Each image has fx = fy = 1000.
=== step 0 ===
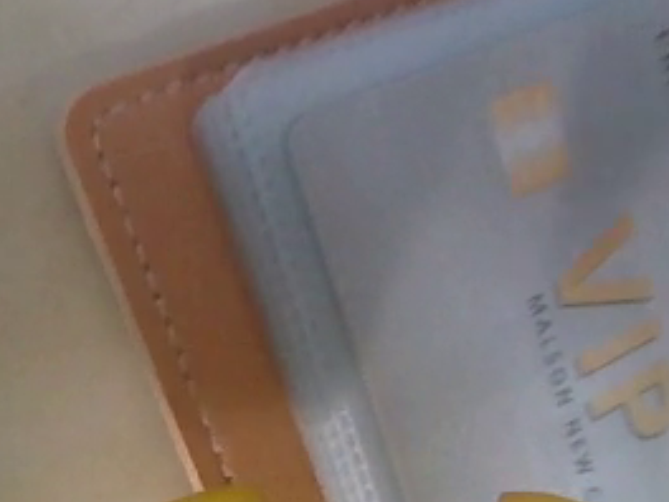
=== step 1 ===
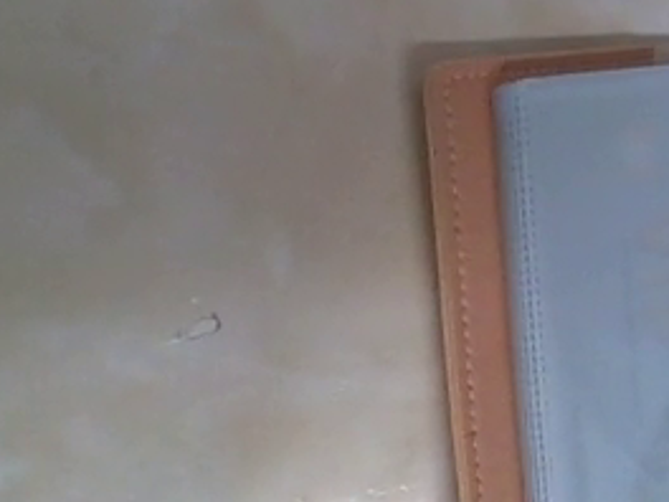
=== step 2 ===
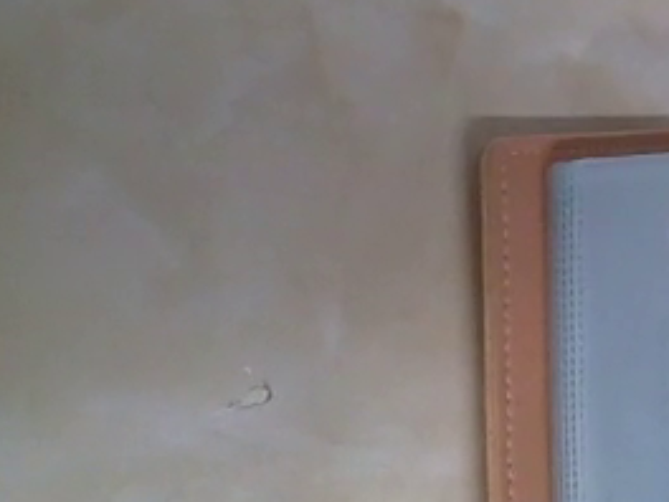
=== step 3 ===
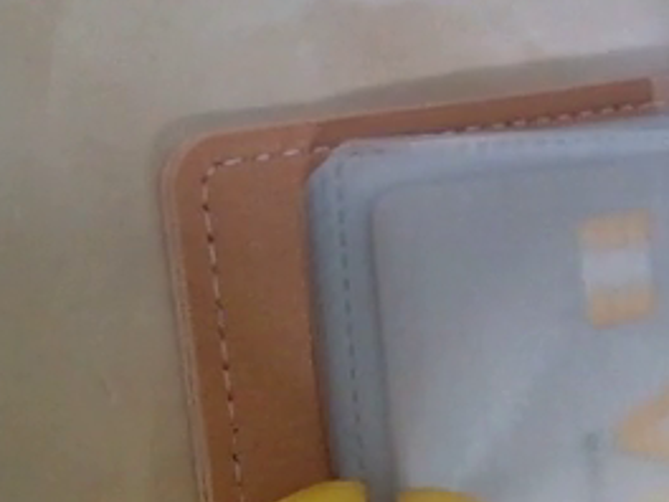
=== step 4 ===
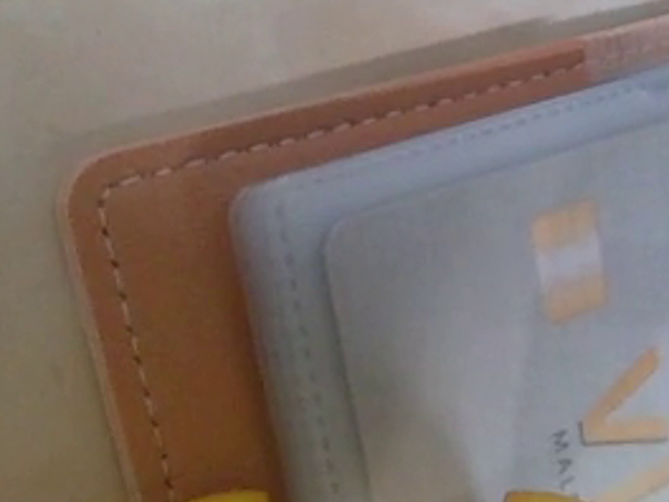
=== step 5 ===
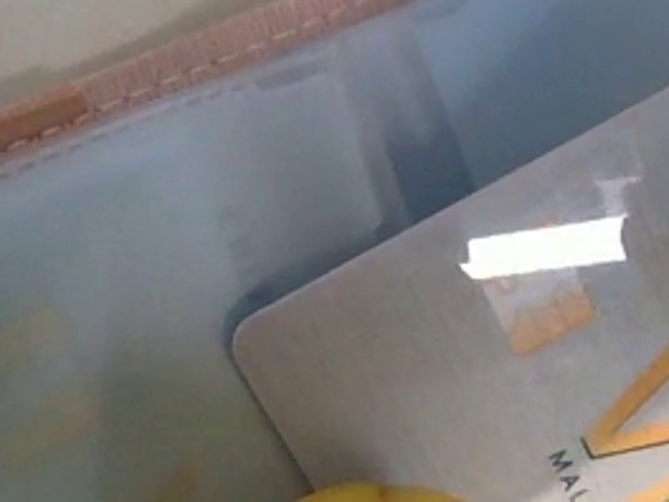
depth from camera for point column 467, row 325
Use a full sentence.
Point column 467, row 325 lies at roughly 3.7 inches from the camera.
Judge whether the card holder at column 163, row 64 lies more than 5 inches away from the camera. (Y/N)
N
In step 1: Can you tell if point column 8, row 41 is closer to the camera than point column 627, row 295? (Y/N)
Y
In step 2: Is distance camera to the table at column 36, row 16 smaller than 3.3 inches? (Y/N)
N
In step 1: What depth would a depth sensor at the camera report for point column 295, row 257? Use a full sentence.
The camera is separated from point column 295, row 257 by 6.8 inches.
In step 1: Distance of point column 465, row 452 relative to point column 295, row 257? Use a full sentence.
The vector from point column 295, row 257 to point column 465, row 452 has a length of 2.0 inches.
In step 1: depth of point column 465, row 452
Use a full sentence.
Along the camera's viewing axis, point column 465, row 452 is 7.4 inches out.
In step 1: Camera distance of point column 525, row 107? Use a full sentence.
The camera is separated from point column 525, row 107 by 7.1 inches.
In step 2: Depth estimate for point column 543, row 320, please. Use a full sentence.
From where the picture was taken, point column 543, row 320 is about 7.4 inches away.
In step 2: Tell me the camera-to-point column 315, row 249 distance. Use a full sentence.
Point column 315, row 249 lies at roughly 6.6 inches from the camera.
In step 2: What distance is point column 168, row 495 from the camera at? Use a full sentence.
The distance between the lens and point column 168, row 495 is 6.2 inches.
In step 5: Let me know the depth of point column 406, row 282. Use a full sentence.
From the lens, point column 406, row 282 is about 3.6 inches away.
